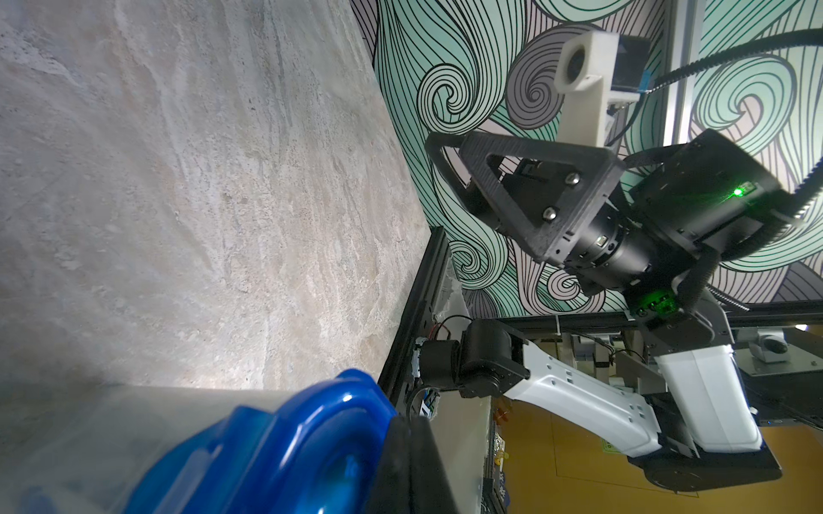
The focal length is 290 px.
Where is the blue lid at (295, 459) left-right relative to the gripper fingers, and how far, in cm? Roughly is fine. 3 left
